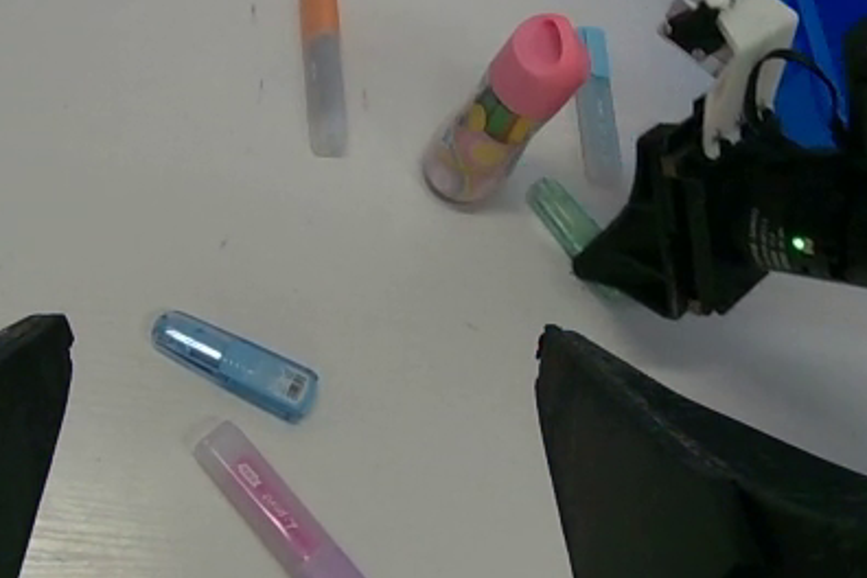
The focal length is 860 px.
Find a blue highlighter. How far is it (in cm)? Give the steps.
Position in the image: (276, 384)
Edges: (152, 327), (313, 401)
Span in the image = sqrt((313 - 152)^2 + (401 - 327)^2) = 177 px
True span: about 8.6 cm
Depth = focal length * true span / span in the image = 860 * 8.6 / 177 = 41.8 cm
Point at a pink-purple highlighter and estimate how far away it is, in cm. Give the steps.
Position in the image: (292, 533)
Edges: (273, 552), (315, 517)
Span in the image = sqrt((315 - 273)^2 + (552 - 517)^2) = 55 px
True span: about 2.4 cm
Depth = focal length * true span / span in the image = 860 * 2.4 / 55 = 37.5 cm
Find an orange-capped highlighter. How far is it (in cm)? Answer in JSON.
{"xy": [320, 29], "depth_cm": 51.5}
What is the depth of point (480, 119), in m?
0.441
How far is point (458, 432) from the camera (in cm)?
44.5
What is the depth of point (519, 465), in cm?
44.6
